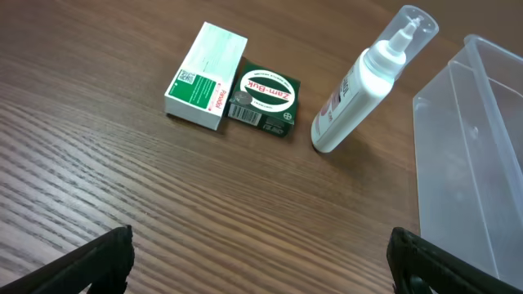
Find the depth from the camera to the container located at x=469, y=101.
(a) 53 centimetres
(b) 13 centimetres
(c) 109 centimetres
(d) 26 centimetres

d

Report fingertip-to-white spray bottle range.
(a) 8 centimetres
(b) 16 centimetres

b

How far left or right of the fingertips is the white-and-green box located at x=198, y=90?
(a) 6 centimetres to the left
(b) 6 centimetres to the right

a

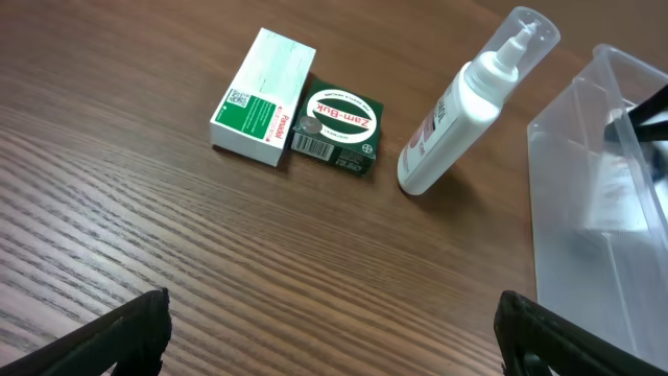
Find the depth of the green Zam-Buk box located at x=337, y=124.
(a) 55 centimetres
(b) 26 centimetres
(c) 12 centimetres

b

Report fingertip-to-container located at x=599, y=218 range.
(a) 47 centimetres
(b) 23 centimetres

b

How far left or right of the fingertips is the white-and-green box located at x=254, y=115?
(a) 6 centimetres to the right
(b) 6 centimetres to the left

b

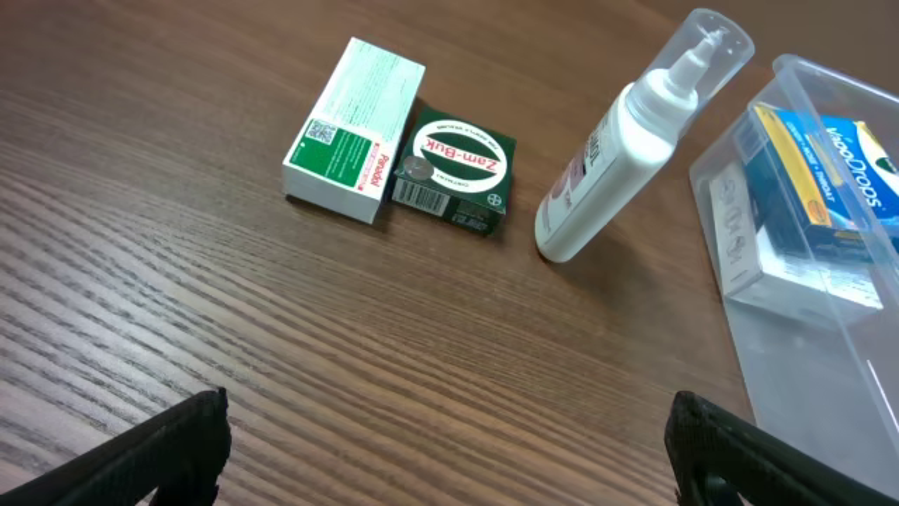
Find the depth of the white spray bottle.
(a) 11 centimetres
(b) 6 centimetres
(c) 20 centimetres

c

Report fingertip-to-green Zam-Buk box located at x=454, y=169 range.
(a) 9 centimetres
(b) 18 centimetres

b

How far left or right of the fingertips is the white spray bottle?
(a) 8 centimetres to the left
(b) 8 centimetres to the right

b

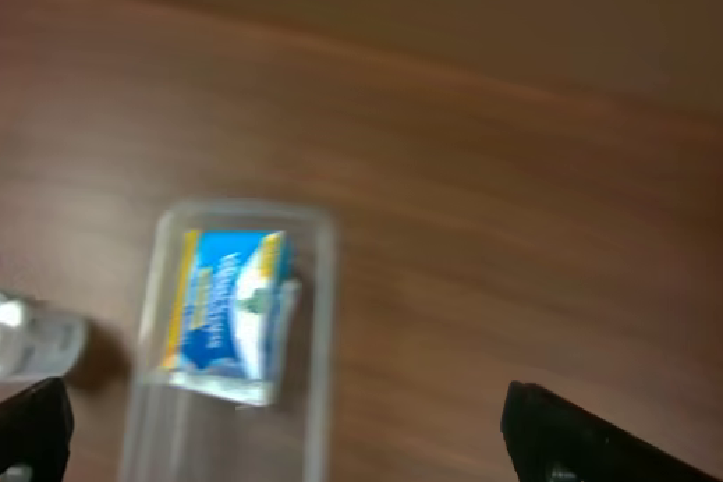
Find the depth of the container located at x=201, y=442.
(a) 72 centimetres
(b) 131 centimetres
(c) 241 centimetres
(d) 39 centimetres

d

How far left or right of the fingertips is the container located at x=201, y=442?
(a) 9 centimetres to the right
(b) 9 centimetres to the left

b

